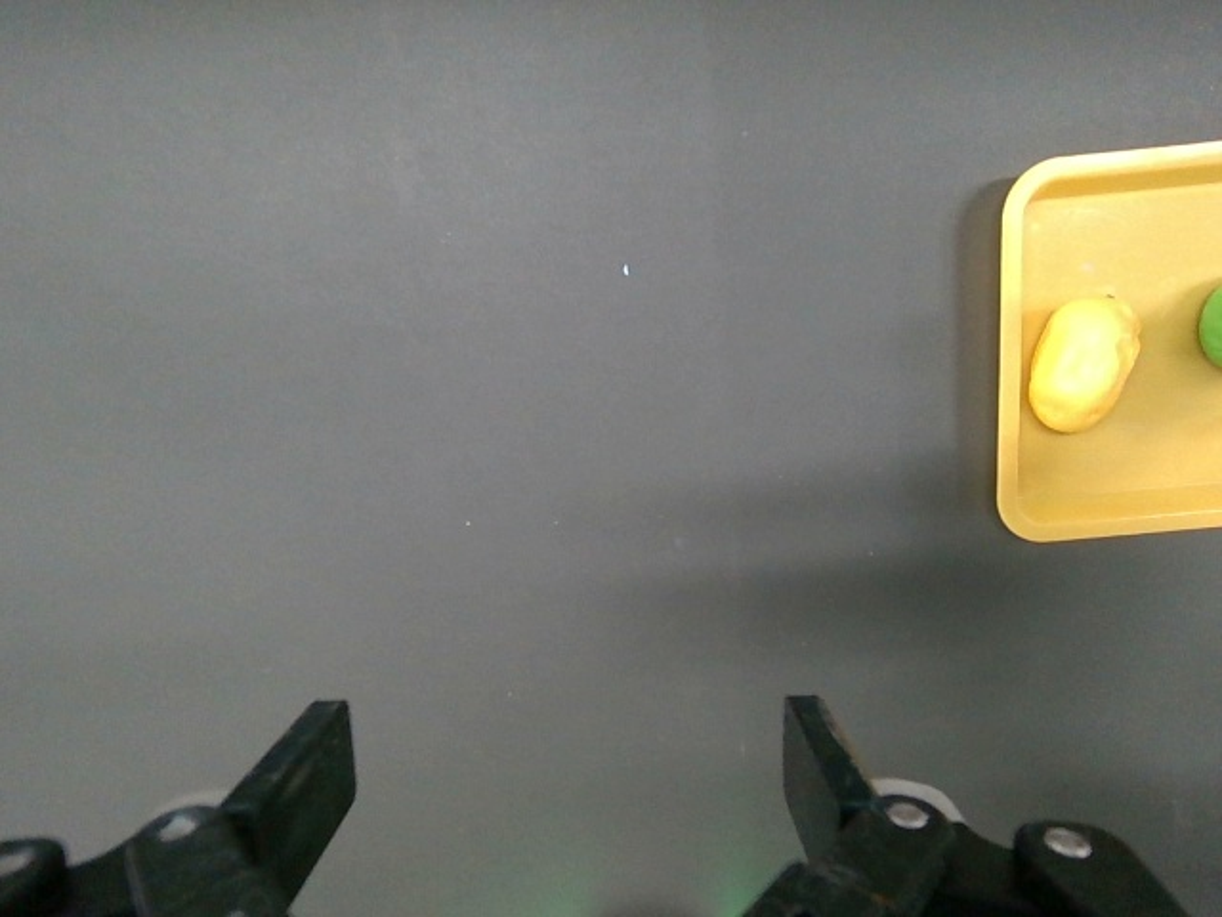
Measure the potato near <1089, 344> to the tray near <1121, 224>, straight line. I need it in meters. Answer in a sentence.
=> The Euclidean distance from the potato near <1089, 344> to the tray near <1121, 224> measures 0.110 m.
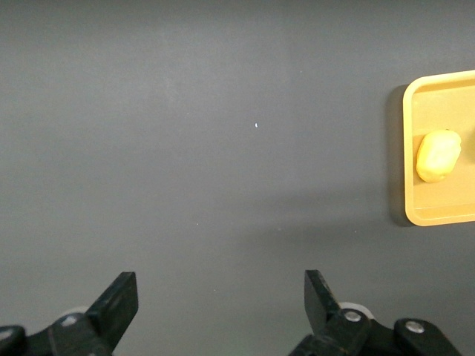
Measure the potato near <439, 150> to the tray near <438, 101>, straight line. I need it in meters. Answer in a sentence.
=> The Euclidean distance from the potato near <439, 150> to the tray near <438, 101> measures 0.103 m.
